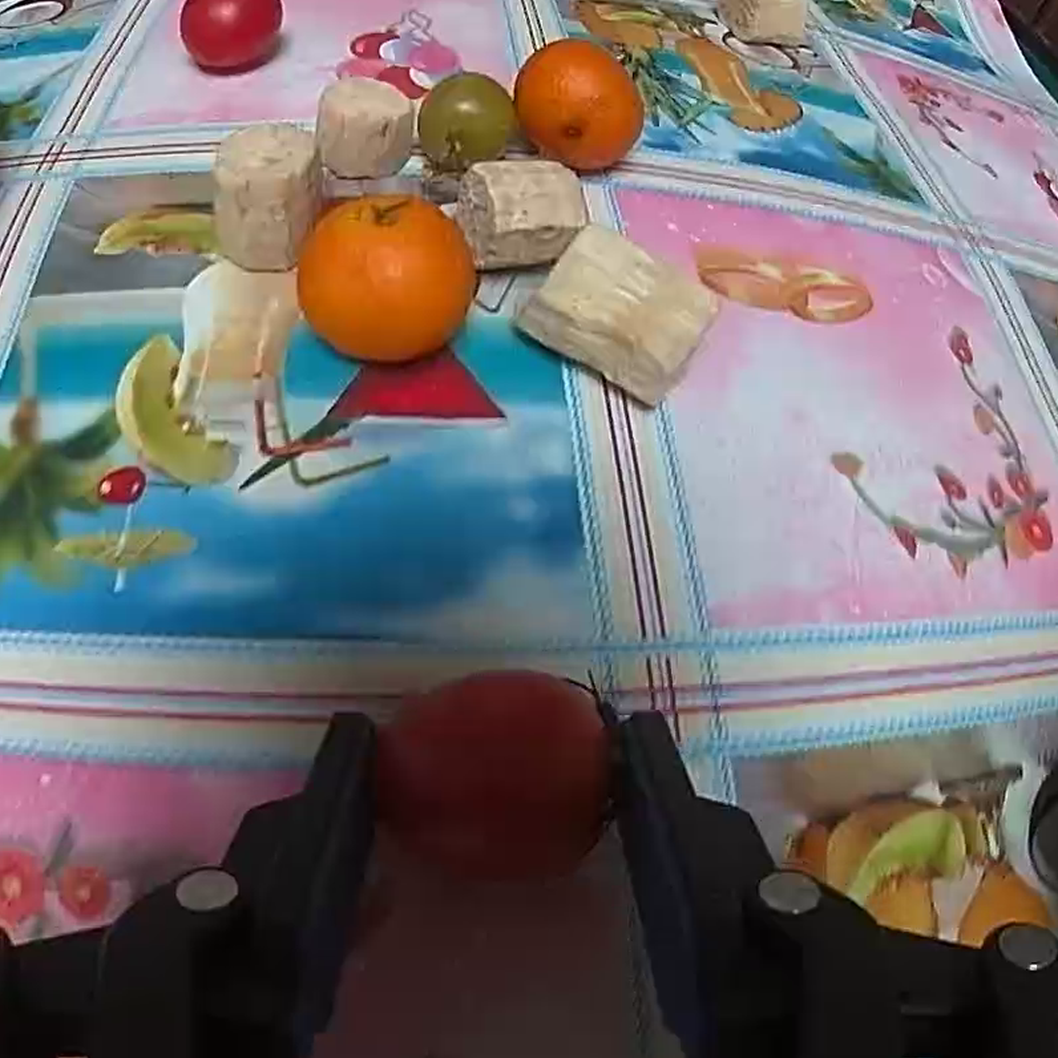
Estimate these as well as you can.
What's the camera depth reading for the red tomato? Roughly is fine.

Approx. 4 inches

check: width of the red tomato < 0.8 inches?

No

